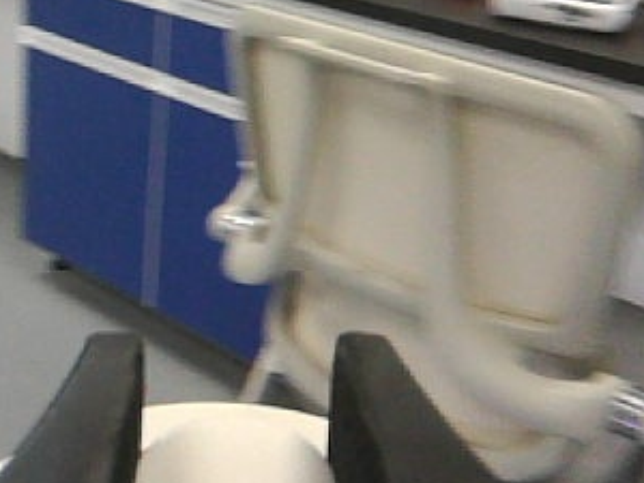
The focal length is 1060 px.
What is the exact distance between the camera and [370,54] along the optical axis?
2.925 ft

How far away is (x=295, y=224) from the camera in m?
1.07

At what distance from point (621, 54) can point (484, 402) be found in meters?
0.49

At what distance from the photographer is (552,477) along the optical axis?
1.08 metres

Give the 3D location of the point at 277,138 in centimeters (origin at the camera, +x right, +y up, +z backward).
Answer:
(-4.5, 10.7, -108.8)

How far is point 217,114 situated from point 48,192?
539 millimetres

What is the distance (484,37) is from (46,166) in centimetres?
106.1

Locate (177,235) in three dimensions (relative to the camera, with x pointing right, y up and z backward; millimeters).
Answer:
(-260, 11, -1889)

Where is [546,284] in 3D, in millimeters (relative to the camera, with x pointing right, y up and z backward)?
(195, -36, -948)

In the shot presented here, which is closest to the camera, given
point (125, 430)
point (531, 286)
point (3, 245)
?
point (125, 430)

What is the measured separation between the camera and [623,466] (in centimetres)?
109.8

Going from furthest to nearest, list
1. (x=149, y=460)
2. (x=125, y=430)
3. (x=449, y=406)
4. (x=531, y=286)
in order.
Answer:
(x=449, y=406) → (x=531, y=286) → (x=149, y=460) → (x=125, y=430)

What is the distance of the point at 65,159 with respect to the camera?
202.6cm

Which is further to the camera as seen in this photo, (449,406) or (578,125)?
(449,406)

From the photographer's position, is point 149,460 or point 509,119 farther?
point 509,119

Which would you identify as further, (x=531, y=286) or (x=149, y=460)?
(x=531, y=286)

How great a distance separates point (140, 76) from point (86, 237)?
0.40 meters

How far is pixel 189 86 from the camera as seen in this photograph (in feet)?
5.75

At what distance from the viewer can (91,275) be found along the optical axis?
7.386 ft

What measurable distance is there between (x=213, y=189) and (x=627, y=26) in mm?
733

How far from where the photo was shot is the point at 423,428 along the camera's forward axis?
9.9 centimetres

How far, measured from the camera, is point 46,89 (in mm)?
1992

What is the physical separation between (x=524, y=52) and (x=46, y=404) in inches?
40.58
